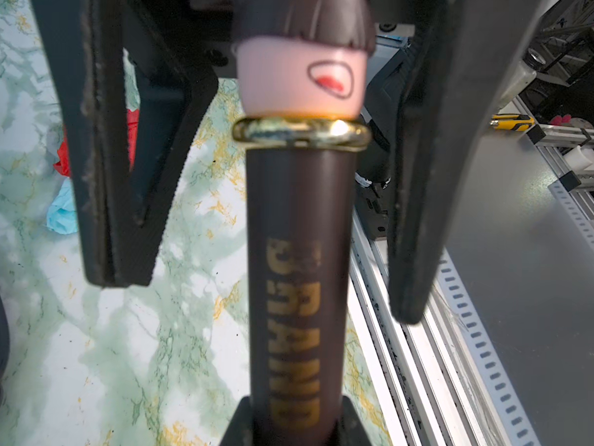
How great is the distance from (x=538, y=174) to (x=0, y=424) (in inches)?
31.70

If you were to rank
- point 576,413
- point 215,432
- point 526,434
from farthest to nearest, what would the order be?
point 576,413 > point 526,434 > point 215,432

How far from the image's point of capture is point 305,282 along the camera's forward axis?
66mm

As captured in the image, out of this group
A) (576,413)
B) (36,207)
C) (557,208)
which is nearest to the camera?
(36,207)

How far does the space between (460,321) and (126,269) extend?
404 millimetres

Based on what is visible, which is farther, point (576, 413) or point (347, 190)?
point (576, 413)

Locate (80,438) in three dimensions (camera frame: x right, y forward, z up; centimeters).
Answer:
(-14.8, 22.5, -13.8)

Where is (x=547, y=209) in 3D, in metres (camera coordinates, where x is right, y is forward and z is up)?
(0.439, 0.586, 0.022)

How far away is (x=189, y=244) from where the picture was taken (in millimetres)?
320

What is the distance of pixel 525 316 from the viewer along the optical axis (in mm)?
437

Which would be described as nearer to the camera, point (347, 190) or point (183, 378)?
point (347, 190)

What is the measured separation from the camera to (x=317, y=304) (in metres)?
0.067

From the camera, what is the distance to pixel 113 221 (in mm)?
66

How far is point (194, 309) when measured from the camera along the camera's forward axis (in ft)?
0.962

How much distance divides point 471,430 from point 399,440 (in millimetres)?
83

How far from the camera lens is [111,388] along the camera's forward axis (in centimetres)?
24.5

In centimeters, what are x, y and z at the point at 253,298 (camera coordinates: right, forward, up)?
(-0.9, 7.1, -1.5)

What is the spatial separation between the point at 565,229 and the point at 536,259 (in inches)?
5.09

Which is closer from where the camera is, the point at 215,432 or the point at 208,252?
the point at 215,432

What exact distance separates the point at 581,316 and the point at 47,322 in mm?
641

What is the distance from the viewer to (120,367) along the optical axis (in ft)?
0.830

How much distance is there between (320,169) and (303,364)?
38 mm

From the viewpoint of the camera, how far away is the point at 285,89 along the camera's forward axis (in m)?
0.058
